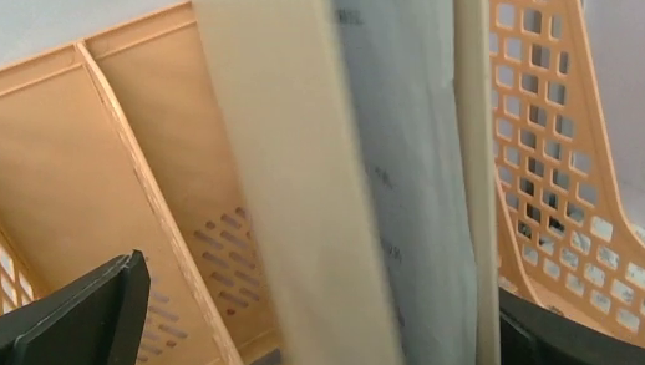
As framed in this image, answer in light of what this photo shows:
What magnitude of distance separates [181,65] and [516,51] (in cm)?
22.2

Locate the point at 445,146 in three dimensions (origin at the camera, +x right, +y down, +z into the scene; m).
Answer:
(0.016, -0.005, 0.072)

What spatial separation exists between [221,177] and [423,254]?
10.57 inches

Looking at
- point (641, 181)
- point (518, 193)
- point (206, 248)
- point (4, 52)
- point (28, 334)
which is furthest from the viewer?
point (641, 181)

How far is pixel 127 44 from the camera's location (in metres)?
0.274

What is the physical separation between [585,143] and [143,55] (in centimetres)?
25.9

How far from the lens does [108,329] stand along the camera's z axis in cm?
11.4

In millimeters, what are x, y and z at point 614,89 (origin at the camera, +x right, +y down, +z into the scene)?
(225, -72, 426)

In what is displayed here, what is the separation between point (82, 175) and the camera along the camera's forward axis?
288 millimetres

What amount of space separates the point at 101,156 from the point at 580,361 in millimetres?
270

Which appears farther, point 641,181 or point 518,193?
point 641,181

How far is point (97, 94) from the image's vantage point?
10.79 inches

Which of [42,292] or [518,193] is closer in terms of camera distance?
[42,292]

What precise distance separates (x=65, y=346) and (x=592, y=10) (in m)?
0.432

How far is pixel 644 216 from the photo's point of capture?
1.498ft

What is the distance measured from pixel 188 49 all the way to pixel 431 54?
246mm

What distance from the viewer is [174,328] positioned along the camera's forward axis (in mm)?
368

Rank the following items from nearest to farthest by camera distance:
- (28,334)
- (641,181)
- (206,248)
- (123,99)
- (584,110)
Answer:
(28,334), (123,99), (584,110), (206,248), (641,181)

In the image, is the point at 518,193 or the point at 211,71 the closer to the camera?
the point at 211,71

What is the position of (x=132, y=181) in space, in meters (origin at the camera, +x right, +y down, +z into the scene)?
(-0.111, -0.001, 0.306)

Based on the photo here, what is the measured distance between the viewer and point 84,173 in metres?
0.288

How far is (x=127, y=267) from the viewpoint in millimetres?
128

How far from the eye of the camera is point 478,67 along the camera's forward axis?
69 millimetres
